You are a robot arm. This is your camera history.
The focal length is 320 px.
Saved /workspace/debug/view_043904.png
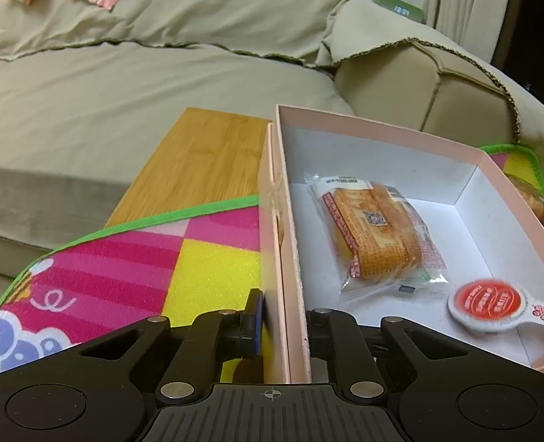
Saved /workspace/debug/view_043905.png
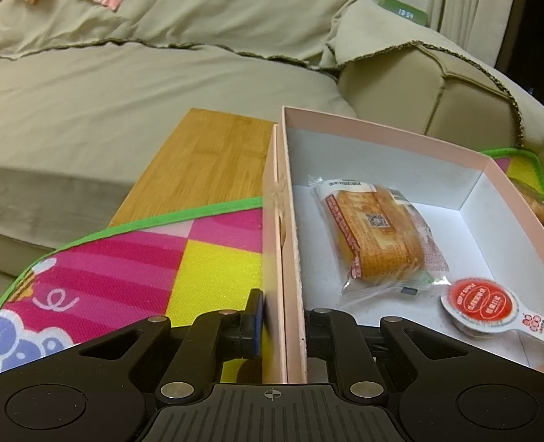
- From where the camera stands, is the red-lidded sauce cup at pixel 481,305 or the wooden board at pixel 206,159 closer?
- The red-lidded sauce cup
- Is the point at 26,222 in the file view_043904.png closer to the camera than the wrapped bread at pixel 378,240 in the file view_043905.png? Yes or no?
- No
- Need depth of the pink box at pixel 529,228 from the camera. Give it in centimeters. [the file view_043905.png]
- 17.3 cm
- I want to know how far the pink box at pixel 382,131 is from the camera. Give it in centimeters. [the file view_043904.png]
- 21.2 cm
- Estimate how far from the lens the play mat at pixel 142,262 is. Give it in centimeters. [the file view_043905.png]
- 17.1 cm
